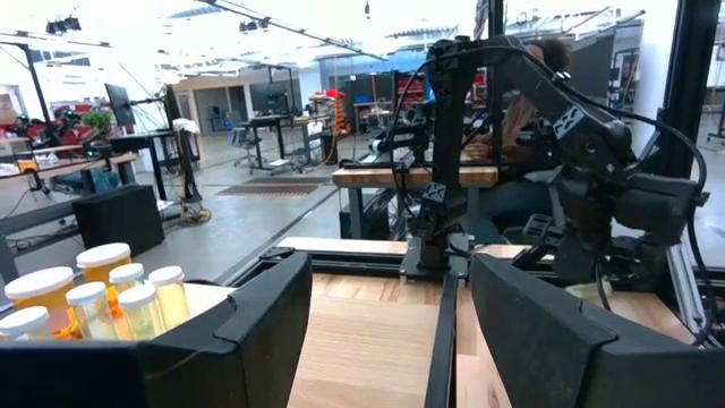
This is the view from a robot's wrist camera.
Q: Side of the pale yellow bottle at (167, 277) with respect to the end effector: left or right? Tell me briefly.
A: Pretty sure it's left.
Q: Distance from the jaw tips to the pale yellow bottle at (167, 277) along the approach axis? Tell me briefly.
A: Close to 18 centimeters.
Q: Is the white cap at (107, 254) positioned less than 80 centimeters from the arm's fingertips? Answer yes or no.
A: Yes
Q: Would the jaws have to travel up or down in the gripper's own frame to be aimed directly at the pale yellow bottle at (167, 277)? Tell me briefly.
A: It's down.
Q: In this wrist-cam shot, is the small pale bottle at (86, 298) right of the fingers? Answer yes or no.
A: No
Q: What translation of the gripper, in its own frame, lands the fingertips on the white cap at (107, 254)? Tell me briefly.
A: Shift 27 centimeters left, 11 centimeters down and 23 centimeters forward.
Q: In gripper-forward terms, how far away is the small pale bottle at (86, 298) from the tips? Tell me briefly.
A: 15 centimeters.
